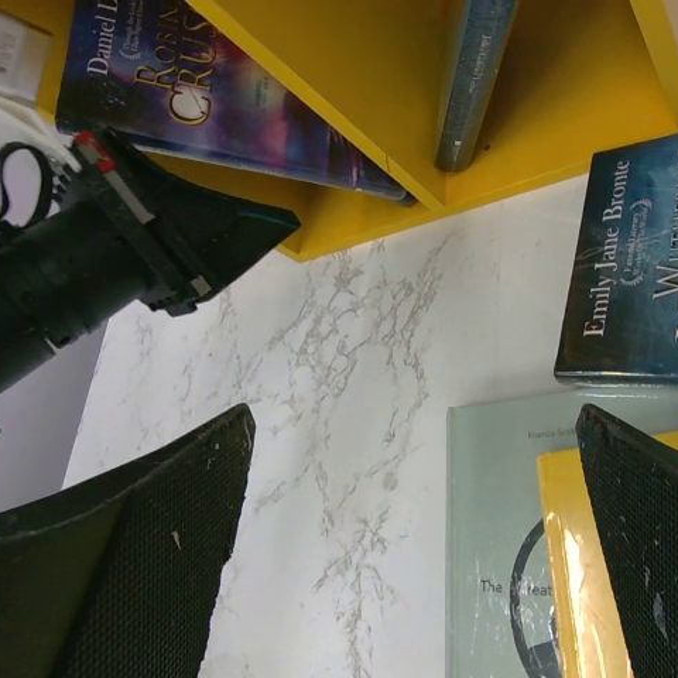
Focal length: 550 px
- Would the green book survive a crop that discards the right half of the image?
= no
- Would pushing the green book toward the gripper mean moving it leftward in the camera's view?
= yes
